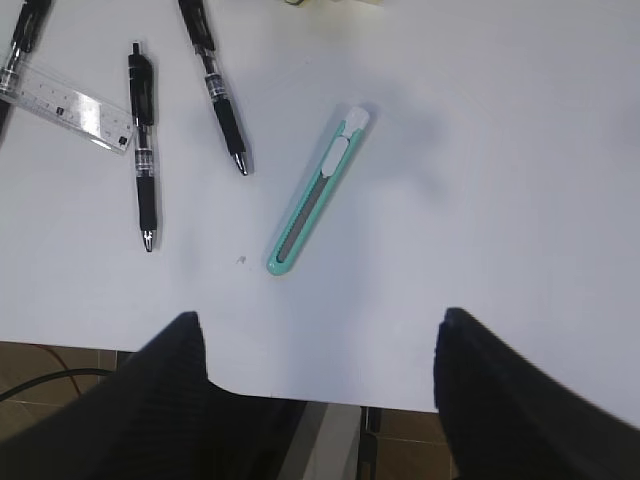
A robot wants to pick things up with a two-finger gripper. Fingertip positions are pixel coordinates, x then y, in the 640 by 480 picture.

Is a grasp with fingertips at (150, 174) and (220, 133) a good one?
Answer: No

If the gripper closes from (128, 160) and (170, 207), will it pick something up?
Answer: No

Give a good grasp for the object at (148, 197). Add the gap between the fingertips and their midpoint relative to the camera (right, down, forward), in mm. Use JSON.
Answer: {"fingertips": [[126, 149], [167, 147]], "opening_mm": 32, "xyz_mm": [-126, -52, 355]}

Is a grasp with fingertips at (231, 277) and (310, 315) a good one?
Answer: No

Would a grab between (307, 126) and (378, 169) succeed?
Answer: Yes

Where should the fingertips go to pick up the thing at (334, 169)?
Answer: [[294, 180], [341, 206]]

